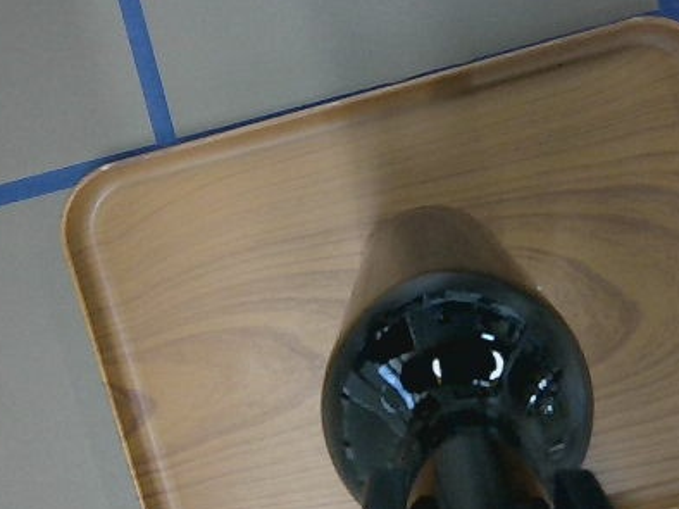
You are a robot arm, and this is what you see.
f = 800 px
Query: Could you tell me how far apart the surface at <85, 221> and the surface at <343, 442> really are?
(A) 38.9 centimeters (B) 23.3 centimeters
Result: B
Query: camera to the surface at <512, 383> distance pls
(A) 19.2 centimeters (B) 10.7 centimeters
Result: A
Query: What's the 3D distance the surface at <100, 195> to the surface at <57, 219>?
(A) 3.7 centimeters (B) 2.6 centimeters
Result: B
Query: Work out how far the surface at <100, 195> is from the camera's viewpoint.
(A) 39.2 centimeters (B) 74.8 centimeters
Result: A
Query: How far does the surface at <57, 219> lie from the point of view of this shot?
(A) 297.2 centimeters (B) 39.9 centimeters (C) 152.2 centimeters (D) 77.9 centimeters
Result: B
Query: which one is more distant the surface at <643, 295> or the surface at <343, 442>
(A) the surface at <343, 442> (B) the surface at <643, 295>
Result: B
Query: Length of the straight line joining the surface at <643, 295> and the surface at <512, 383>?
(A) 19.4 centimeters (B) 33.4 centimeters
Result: A
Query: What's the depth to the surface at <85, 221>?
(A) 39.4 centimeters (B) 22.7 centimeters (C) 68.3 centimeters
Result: A
